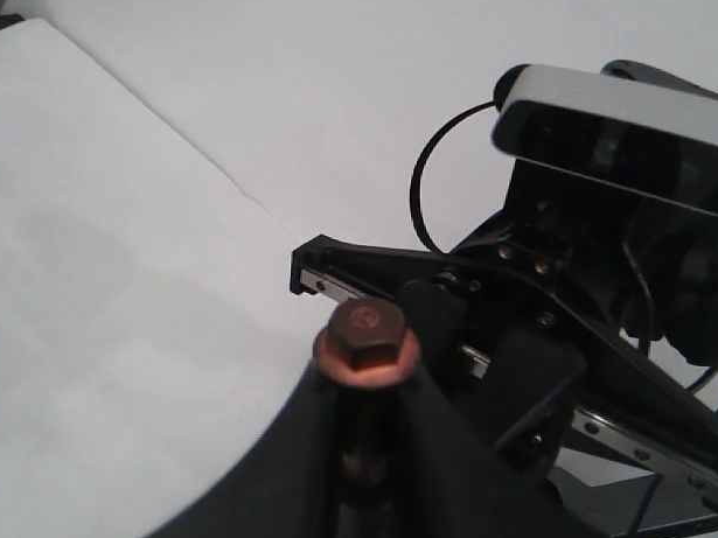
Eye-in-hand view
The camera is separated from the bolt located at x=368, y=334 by 10.0 centimeters.
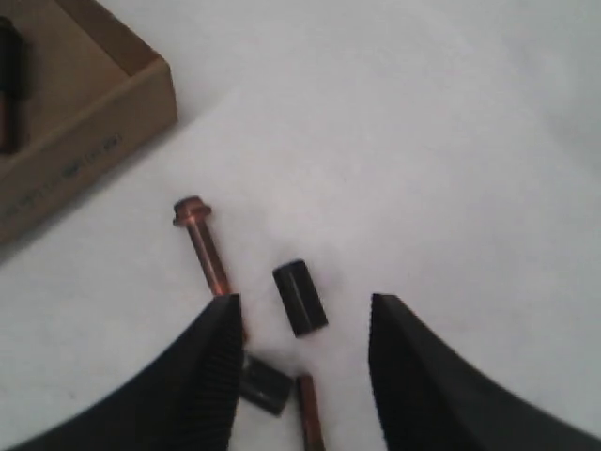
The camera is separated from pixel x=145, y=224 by 23.1 centimeters.
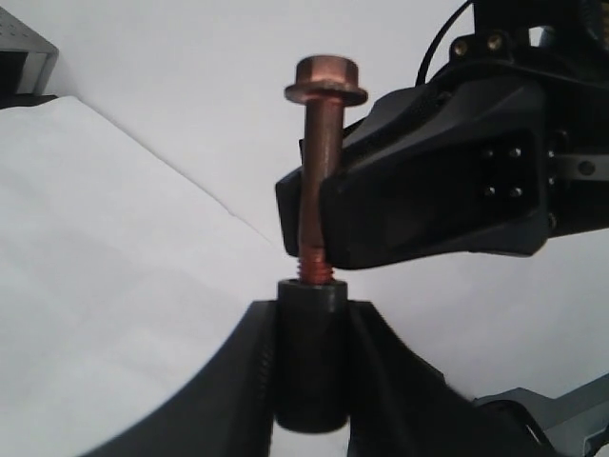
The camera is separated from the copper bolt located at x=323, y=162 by 11.6 centimeters.
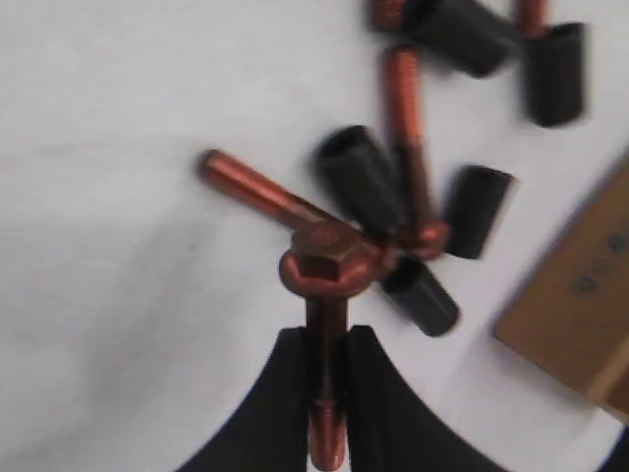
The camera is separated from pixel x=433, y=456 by 7.0 centimeters.
